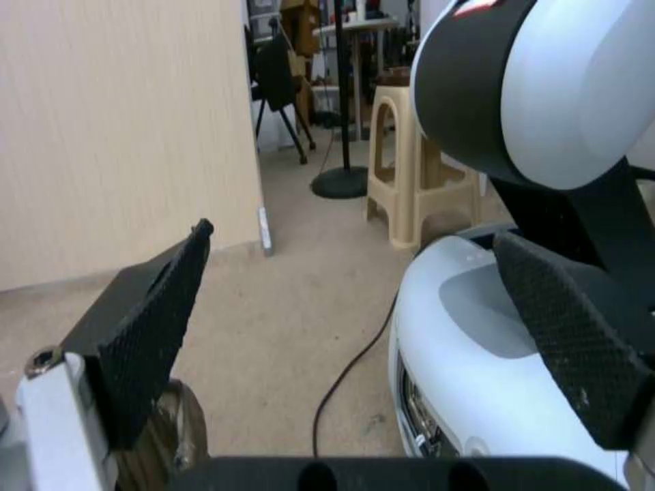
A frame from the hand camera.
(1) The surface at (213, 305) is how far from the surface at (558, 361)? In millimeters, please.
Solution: 976 mm.
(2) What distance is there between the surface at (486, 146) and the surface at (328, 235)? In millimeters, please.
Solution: 1011 mm.
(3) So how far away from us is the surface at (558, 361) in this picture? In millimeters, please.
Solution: 94 mm.
